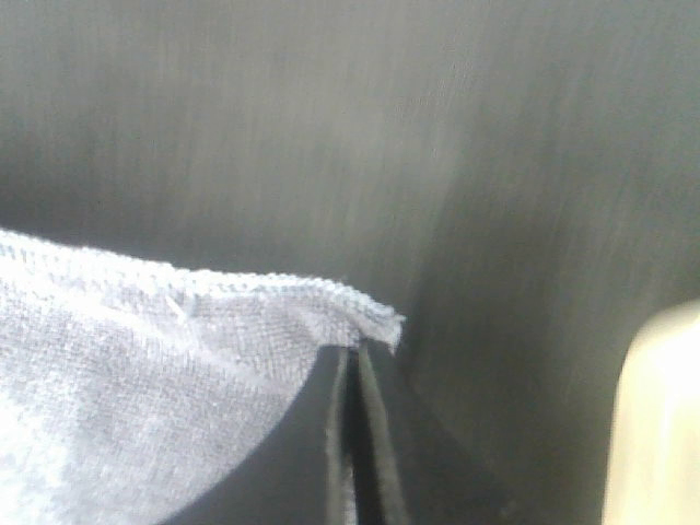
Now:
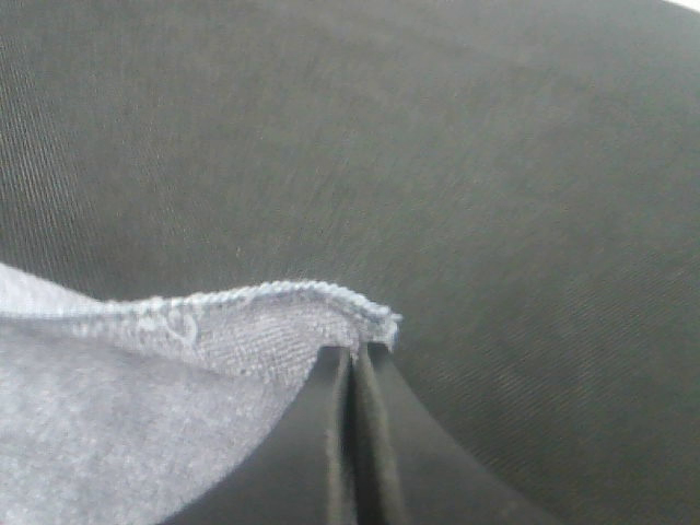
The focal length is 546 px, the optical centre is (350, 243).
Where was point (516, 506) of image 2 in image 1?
on the gripper
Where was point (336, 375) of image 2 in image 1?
on the gripper
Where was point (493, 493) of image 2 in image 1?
on the gripper
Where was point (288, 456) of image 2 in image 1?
on the gripper
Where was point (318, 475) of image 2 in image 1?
on the gripper
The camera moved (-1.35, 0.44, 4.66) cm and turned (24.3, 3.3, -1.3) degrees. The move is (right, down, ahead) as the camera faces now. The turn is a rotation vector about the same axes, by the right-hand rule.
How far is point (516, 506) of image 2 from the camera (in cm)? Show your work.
In image 1: it moves with the camera, so can't triangulate
Estimated depth ≈ 6.4 cm
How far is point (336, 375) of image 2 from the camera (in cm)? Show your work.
In image 1: it moves with the camera, so can't triangulate
Estimated depth ≈ 10.1 cm
